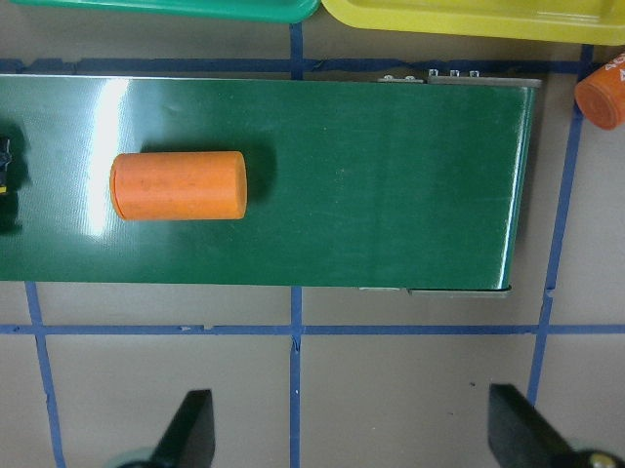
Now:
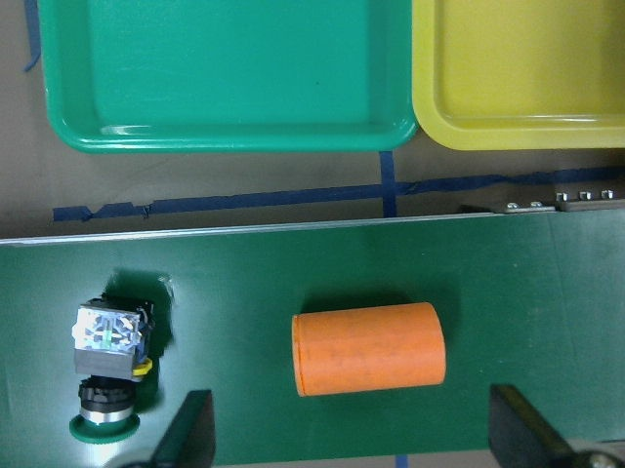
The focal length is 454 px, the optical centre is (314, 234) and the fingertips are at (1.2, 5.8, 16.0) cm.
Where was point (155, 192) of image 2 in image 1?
[83, 50]
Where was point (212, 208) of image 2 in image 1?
[134, 69]
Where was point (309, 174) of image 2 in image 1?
[224, 43]
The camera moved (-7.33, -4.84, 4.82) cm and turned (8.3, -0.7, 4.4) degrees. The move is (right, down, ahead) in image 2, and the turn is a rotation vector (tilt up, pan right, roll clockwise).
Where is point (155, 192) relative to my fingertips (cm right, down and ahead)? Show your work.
In image 1: (83, 50)
Lens distortion: small
With the camera's turn undone = (83, 50) rotated by (-8.3, 0.7, -4.4) degrees = (89, 140)
Shift in x = 89 − 155 = -66 px
Pixels from centre = 89 − 314 = -225 px
Depth = (focal length × move right − pixels from centre × move ahead) / shift = (454 × (-7.33) − (-225) × 4.82) / (-66) = (-3327.82 − (-1084.5)) / (-66) = -2243.32 / (-66) = 34.0 cm
Right of the camera = (x − centre x) × depth / focal length = (155 − 314) × 34.0 / 454 = -11.9 cm
Down from the camera = (y − centre y) × depth / focal length = (192 − 234) × 34.0 / 454 = -3.1 cm
Offset = (right, down, depth) − fingertips = (-11.9, -3.1, 34.0) − (1.2, 5.8, 16.0) = (-13.1, -8.9, 18.0) cm
Between the fingers? no
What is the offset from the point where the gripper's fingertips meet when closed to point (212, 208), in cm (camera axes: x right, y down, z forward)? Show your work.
In image 1: (134, 69)
Lens distortion: small
With the camera's turn undone = (134, 69) rotated by (-8.3, 0.7, -4.4) degrees = (138, 154)
Shift in x = 138 − 212 = -74 px
Pixels from centre = 138 − 314 = -176 px
Depth = (focal length × move right − pixels from centre × move ahead) / shift = (454 × (-7.33) − (-176) × 4.82) / (-74) = (-3327.82 − (-848.32)) / (-74) = -2479.5 / (-74) = 33.5 cm
Right of the camera = (x − centre x) × depth / focal length = (212 − 314) × 33.5 / 454 = -7.5 cm
Down from the camera = (y − centre y) × depth / focal length = (208 − 234) × 33.5 / 454 = -1.9 cm
Offset = (right, down, depth) − fingertips = (-7.5, -1.9, 33.5) − (1.2, 5.8, 16.0) = (-8.7, -7.7, 17.5) cm
Between the fingers? no
